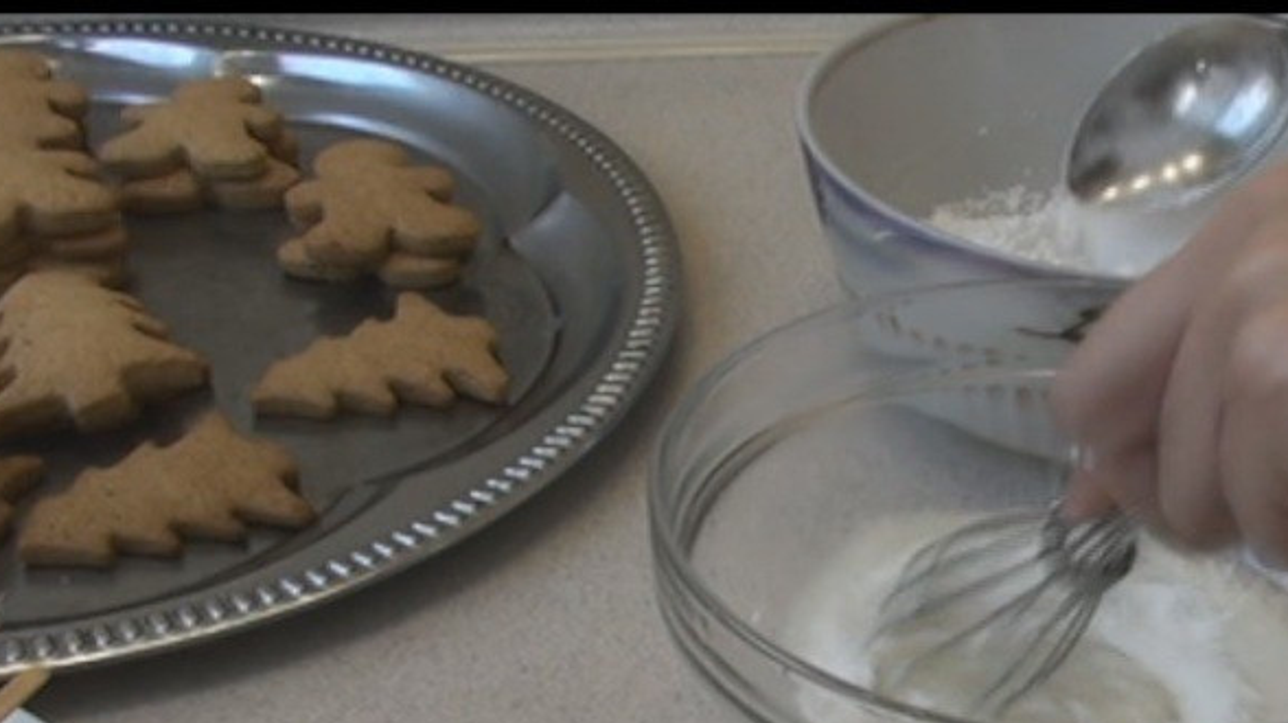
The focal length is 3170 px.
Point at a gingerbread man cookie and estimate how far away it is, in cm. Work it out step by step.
Position in the image: (377, 217)
Edges: (285, 207), (480, 226)
Apparent size = √((480 − 285)² + (226 − 207)²) = 196 px
Physical size ≈ 5.6 cm
Depth = focal length × physical size / apparent size = 3170 × 5.6 / 196 = 90.6 cm
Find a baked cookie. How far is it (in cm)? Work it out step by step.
Position in the image: (167, 500)
Edges: (18, 537), (294, 467)
Apparent size = √((294 − 18)² + (537 − 467)²) = 285 px
Physical size ≈ 7.0 cm
Depth = focal length × physical size / apparent size = 3170 × 7.0 / 285 = 77.9 cm
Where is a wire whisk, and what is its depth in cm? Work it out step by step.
Position in the image: (997, 605)
Edges: (877, 682), (1133, 522)
Apparent size = √((1133 − 877)² + (682 − 522)²) = 302 px
Physical size ≈ 6.9 cm
Depth = focal length × physical size / apparent size = 3170 × 6.9 / 302 = 72.4 cm
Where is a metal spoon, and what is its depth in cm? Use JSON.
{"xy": [1188, 112], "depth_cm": 88.1}
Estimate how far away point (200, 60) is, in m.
1.011
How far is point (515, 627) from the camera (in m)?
0.769
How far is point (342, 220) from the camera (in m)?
0.896
